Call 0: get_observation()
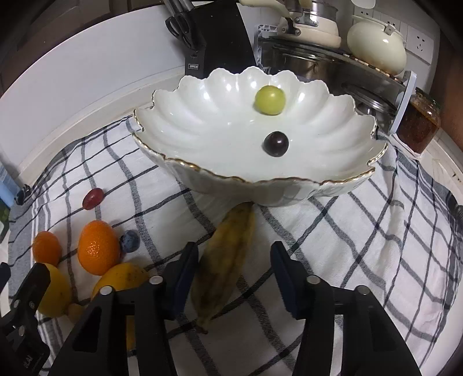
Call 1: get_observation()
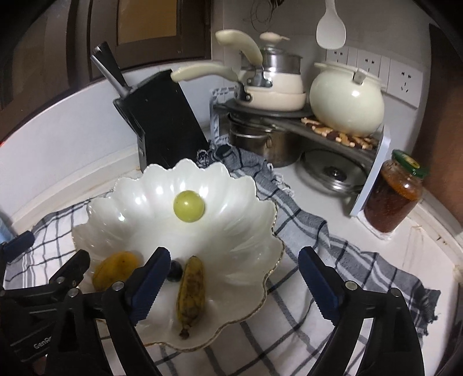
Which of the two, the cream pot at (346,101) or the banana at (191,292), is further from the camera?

cream pot

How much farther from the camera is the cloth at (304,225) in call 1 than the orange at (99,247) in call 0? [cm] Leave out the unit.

16.9

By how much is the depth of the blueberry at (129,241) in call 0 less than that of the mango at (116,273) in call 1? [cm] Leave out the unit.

3.1

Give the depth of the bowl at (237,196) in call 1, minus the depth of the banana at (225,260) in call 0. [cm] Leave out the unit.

16.0

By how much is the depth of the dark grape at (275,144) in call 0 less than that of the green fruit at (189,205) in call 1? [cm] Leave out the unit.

7.3

